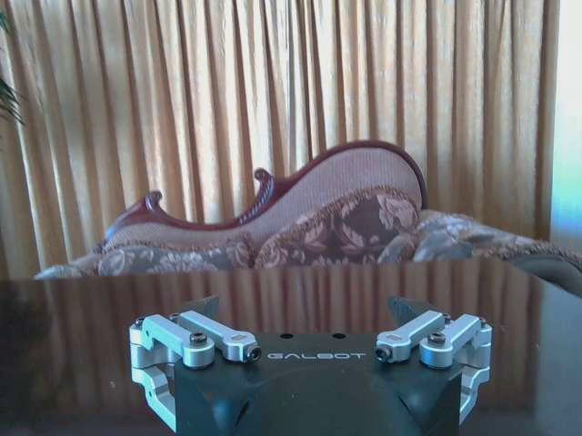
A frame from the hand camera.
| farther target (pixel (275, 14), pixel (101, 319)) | pixel (275, 14) |
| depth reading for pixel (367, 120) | 7 ft |
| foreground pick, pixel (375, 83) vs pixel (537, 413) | pixel (537, 413) |
